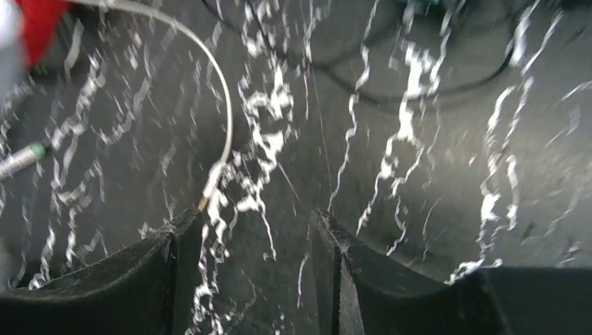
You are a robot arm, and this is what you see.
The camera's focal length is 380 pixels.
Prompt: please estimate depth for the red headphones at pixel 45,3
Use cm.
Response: 34.7 cm

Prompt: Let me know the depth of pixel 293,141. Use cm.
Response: 28.8 cm

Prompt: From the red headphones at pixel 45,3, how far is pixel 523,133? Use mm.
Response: 419 mm

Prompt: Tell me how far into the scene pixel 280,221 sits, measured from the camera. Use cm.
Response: 28.8 cm

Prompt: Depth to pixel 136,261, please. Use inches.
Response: 3.4 in

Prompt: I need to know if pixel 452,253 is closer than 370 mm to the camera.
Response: yes

